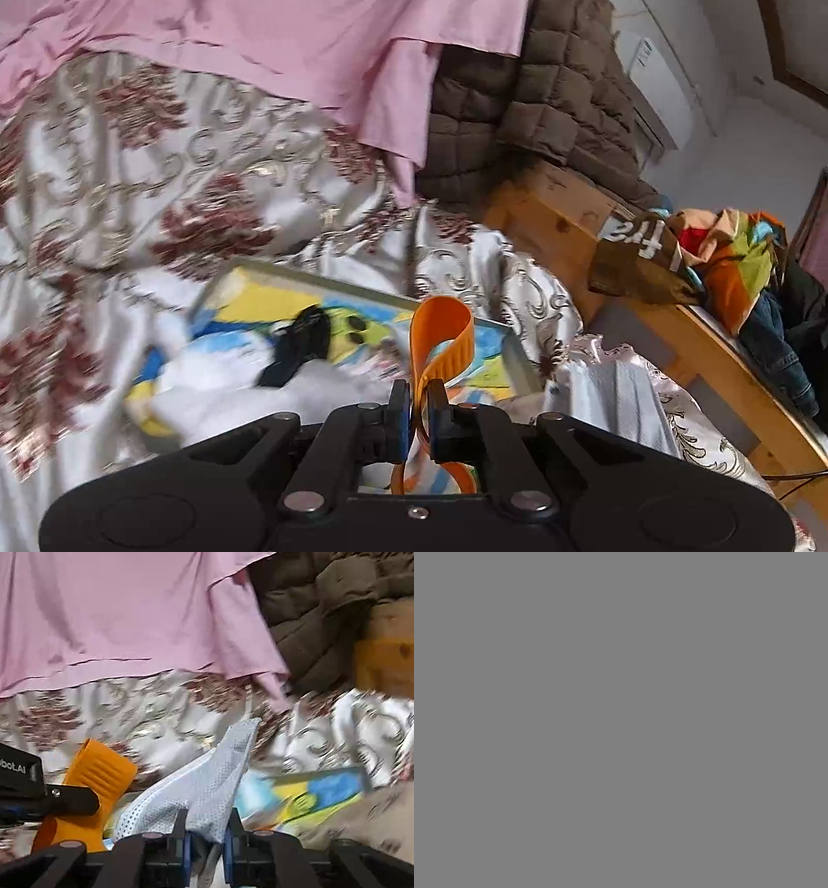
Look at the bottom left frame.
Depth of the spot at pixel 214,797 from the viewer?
0.123 metres.
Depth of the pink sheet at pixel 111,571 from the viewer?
1.035 metres.
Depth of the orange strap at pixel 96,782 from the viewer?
0.228 metres.
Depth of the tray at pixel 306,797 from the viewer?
0.448 metres.
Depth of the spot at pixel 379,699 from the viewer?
0.516 metres.
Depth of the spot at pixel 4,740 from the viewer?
0.697 metres.
